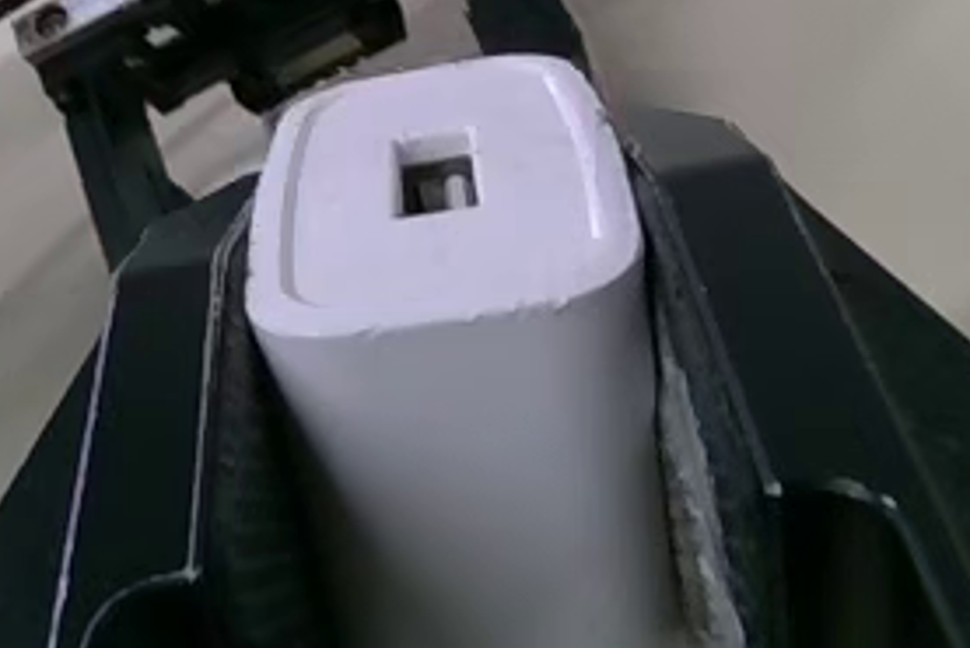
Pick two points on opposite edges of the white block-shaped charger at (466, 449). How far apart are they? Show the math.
Physical size ≈ 1.8 cm
Edges: (320, 472), (653, 421)
Size in the image = √((653 − 320)² + (472 − 421)²) = 337 px
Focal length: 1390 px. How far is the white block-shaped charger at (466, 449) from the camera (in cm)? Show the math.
Distance = focal length × physical size / size in the image = 1390 × 1.8 / 337 = 7.4 cm
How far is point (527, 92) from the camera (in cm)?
8.7
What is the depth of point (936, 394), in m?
0.063
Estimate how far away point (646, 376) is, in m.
0.074
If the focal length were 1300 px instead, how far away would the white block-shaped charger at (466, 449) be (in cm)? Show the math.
Distance = focal length × physical size / size in the image = 1300 × 1.8 / 337 = 6.9 cm
